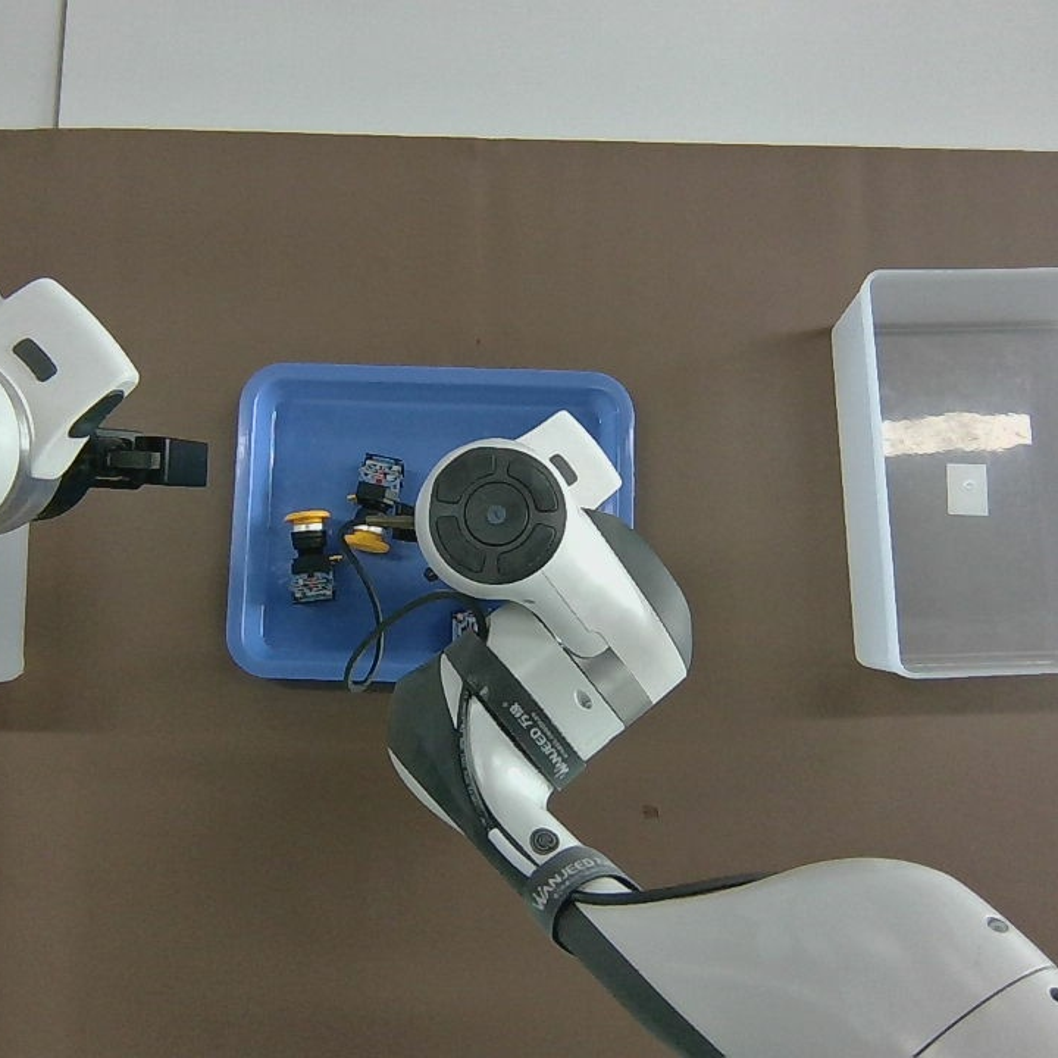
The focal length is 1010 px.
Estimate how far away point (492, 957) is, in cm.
83.0
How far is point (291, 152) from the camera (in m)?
0.927
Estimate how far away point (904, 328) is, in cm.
89.9
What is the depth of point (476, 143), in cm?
93.1
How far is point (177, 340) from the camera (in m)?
0.898
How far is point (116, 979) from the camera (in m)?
0.824
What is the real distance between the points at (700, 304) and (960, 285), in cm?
22.8
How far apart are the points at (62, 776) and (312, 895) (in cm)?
23.3
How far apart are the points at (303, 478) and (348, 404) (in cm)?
7.7
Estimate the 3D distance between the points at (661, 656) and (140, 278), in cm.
61.5
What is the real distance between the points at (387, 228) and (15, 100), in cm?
36.7
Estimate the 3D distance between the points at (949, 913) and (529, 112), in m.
0.776
